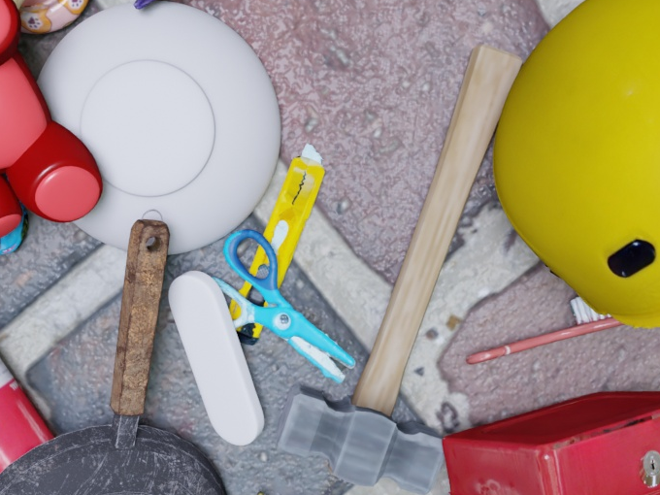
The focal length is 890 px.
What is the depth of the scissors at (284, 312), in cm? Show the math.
Edges: (232, 232), (340, 383)
Real size parallel to the image plane ~ 13.1 cm
Size in pixels = sqrt((340 - 232)**2 + (383 - 232)**2) = 186 px
Distance = focal length * real size / size in pixels = 890 * 13.1 / 186 = 62.7 cm
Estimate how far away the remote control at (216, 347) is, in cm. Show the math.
Edges: (186, 271), (245, 445)
Real size parallel to the image plane ~ 13.4 cm
Size in pixels = sqrt((245 - 186)**2 + (445 - 271)**2) = 184 px
Distance = focal length * real size / size in pixels = 890 * 13.4 / 184 = 64.8 cm
